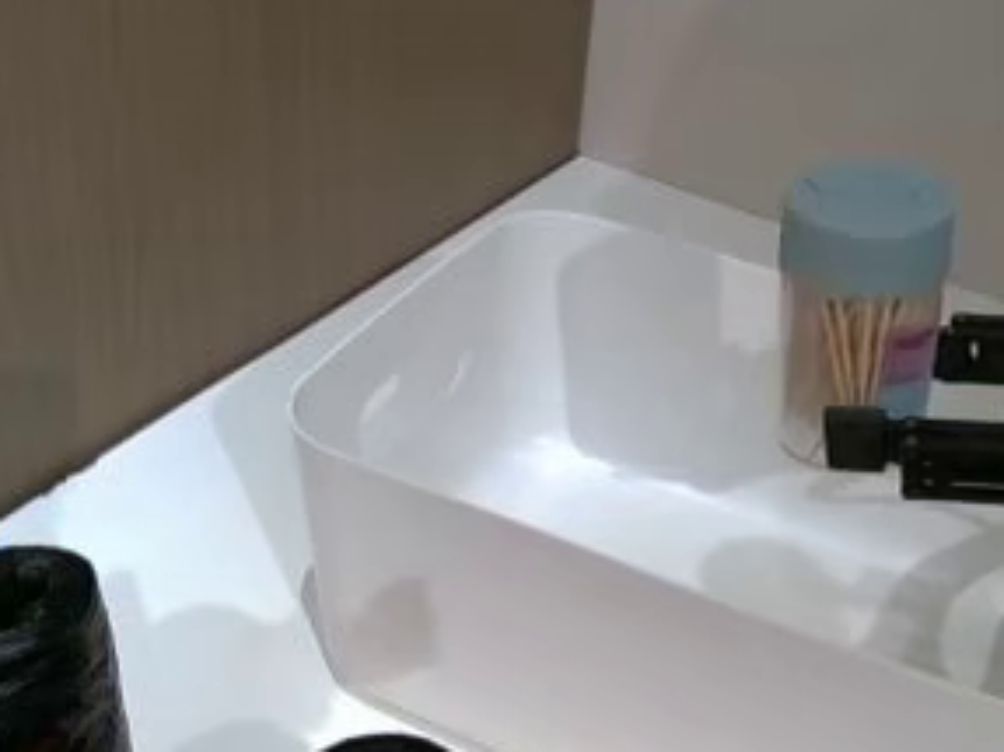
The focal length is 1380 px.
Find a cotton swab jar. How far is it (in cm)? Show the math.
Position in the image: (862, 225)
Edges: (867, 162), (867, 403)
Size in the image = 403 - 162 = 241 px
Real size ~ 7.2 cm
Distance = focal length * real size / size in the image = 1380 * 7.2 / 241 = 41.2 cm
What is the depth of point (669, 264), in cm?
56.8
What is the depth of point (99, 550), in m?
0.549
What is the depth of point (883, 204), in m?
0.400
